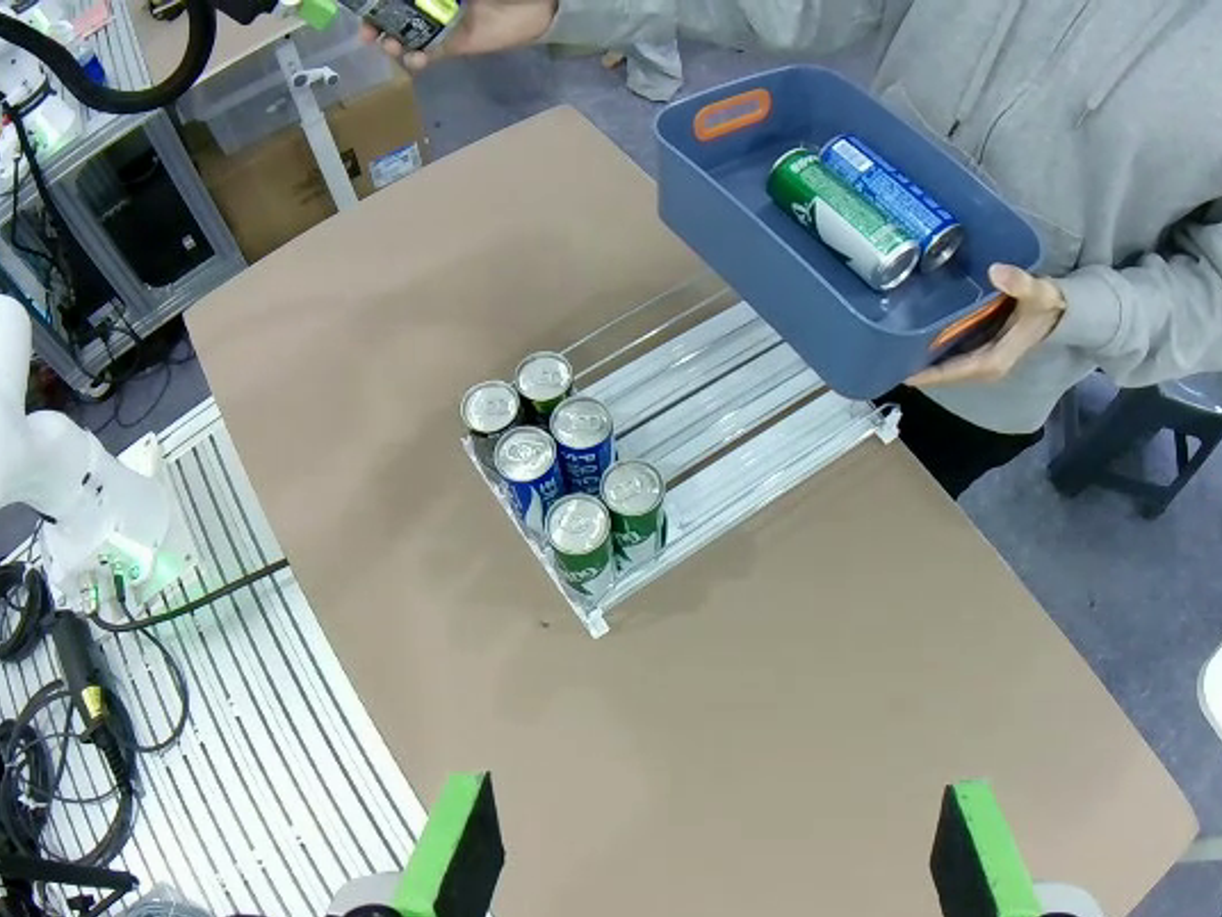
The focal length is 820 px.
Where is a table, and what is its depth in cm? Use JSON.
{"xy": [888, 753], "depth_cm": 72.9}
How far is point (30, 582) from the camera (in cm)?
83.0
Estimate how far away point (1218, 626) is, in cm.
175.3
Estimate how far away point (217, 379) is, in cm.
83.8
